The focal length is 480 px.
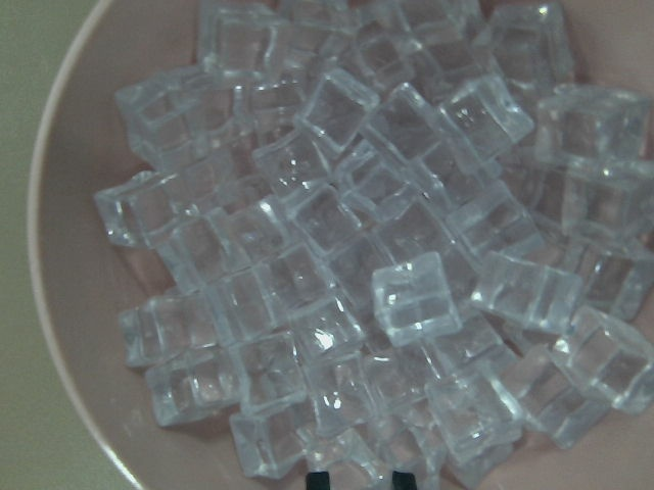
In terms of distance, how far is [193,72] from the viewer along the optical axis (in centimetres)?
16.3

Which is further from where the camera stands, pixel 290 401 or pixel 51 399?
pixel 51 399

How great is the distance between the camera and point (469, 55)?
6.24 inches

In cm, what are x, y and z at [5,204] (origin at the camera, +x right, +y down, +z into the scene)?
(-16.7, -2.2, 24.5)

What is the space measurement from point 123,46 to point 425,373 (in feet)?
0.483

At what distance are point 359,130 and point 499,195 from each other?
5.5 centimetres

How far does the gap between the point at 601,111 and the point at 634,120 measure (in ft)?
0.036

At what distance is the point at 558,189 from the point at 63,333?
0.170 meters

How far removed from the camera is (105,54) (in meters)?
0.141

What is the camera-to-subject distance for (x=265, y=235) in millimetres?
176

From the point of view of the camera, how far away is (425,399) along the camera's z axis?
17.2 centimetres

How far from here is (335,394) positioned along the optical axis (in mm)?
171

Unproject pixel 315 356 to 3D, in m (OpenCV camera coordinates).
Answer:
(-0.004, 0.040, 0.173)

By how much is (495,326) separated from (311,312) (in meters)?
0.066

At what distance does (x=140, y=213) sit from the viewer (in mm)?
168

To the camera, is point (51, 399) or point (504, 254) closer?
point (504, 254)

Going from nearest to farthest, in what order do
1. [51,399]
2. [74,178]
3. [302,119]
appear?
[74,178] < [302,119] < [51,399]

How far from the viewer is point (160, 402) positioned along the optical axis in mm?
170

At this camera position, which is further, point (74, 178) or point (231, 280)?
point (231, 280)

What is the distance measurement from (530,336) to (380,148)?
8.6 cm

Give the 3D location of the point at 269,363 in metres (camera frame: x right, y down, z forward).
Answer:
(-0.021, 0.042, 0.173)

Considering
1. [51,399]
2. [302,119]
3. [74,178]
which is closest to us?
[74,178]

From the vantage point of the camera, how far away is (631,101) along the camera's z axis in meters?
0.144
